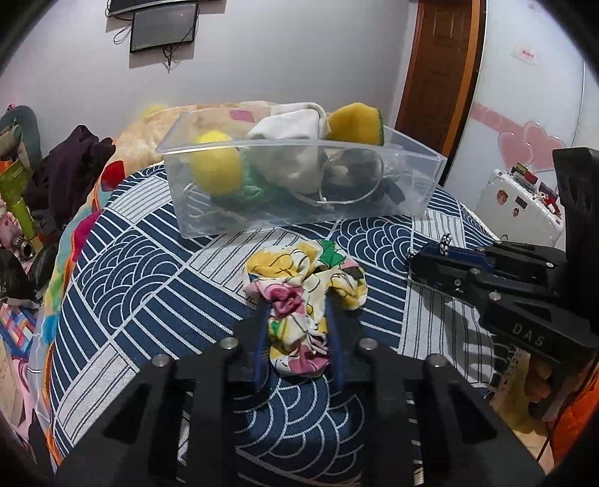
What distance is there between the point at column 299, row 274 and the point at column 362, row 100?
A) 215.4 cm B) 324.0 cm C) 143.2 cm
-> A
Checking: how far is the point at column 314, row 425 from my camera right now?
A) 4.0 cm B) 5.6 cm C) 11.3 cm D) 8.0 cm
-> D
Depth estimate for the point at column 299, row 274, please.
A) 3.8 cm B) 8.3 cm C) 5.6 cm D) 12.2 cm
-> D
